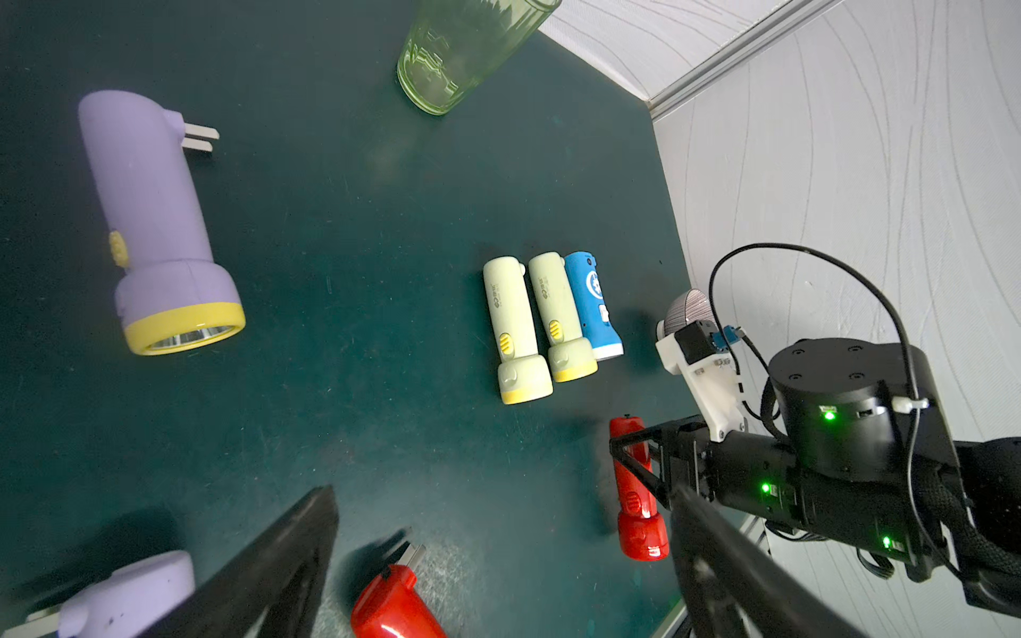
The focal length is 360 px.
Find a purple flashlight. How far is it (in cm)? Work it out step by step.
Position in the image: (175, 297)
Edge pixels: (142, 96), (192, 347)
Size in pixels = sqrt((192 - 142)^2 + (347 - 96)^2) = 256 px
Real size: about 12.2 cm
Distance = focal length * real size / size in pixels = 360 * 12.2 / 256 = 17.2 cm
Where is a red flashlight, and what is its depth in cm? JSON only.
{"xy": [639, 521], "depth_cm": 33.1}
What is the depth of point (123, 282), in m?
0.16
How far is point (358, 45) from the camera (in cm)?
30.7
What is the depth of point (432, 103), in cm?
32.9
